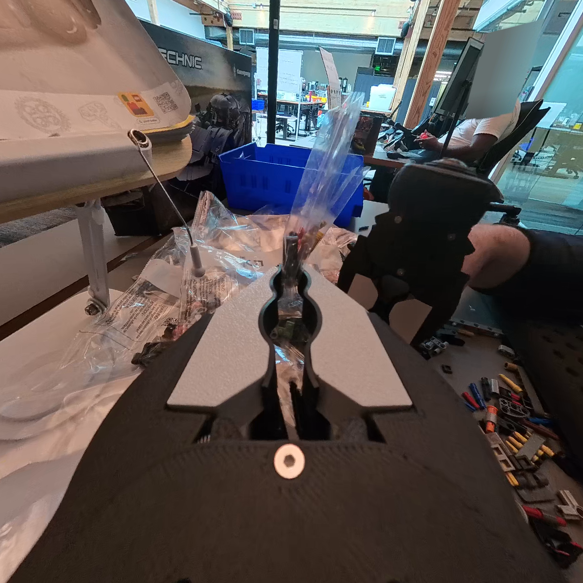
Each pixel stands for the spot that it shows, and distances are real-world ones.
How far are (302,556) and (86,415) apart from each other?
22.0cm

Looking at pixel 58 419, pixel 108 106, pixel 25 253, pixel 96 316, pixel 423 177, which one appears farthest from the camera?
pixel 25 253

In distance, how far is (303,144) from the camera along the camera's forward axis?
2.189 meters

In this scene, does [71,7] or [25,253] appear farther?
[25,253]

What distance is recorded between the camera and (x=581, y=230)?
2.734 m

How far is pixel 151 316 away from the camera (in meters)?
0.252

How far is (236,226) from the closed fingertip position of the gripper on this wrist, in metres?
0.232

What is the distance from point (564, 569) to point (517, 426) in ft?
0.277

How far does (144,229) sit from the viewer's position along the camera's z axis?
404mm

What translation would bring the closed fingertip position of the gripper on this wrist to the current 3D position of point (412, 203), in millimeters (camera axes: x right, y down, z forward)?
(60, -29, -29)

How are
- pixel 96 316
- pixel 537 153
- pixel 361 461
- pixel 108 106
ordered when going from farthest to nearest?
pixel 537 153, pixel 96 316, pixel 108 106, pixel 361 461

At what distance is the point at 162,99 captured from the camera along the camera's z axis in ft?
0.584

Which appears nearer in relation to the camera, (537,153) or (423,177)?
(423,177)

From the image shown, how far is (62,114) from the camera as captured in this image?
5.11 inches

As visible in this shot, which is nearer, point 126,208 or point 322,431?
point 322,431

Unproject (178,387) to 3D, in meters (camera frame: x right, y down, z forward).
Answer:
(-0.031, 0.027, 0.068)

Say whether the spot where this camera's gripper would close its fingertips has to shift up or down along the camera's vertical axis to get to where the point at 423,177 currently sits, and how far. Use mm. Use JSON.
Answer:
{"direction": "up", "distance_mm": 39}

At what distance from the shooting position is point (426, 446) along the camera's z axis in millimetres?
55

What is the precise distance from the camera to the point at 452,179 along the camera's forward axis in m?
0.111

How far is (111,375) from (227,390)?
19.6 centimetres

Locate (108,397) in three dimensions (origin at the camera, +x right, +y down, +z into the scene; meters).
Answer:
(-0.146, 0.084, 0.195)

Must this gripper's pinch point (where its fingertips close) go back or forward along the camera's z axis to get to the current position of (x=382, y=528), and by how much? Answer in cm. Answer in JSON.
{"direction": "back", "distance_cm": 11.1}

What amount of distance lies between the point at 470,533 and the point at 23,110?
8.53 inches

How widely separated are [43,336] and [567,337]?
55.0 cm

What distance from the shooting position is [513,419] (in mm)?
212

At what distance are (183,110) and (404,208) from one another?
176 mm

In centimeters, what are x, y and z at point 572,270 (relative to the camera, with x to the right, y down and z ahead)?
(30.7, -2.3, 26.8)
